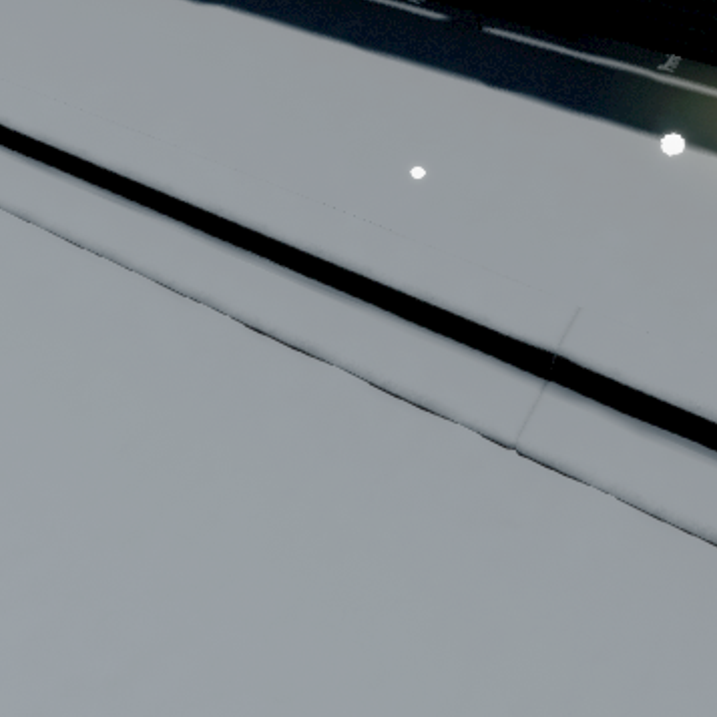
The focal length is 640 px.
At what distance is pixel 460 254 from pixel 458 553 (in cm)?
151

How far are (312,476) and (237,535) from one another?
344 millimetres

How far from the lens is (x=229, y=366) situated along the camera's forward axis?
3158 millimetres

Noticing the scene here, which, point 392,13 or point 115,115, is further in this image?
point 392,13

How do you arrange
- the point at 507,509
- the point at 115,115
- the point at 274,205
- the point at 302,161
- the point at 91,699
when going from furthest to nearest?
the point at 115,115 > the point at 302,161 > the point at 274,205 > the point at 507,509 > the point at 91,699

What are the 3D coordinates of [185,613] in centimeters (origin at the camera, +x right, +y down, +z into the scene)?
(-55, 84, 240)

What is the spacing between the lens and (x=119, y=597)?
8.01ft

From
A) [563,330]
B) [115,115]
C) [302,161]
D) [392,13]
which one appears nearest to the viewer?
[563,330]

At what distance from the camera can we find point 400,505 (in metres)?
2.63

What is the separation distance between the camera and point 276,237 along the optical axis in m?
3.39

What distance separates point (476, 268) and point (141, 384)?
1632 millimetres

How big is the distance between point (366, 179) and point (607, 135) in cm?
182

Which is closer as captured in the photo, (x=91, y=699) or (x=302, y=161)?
(x=91, y=699)

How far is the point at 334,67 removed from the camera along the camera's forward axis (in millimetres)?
4859

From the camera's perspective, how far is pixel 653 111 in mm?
4490

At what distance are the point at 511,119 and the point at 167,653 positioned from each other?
12.2 feet

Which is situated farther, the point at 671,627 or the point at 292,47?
the point at 292,47

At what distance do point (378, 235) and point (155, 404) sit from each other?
1316mm

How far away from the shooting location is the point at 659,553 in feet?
8.02

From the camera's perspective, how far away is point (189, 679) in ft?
7.41

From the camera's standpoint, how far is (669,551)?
8.04 ft

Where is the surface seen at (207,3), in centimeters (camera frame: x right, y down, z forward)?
(-132, -320, 576)

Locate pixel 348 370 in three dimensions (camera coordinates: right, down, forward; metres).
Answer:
(-0.03, 0.04, 3.06)
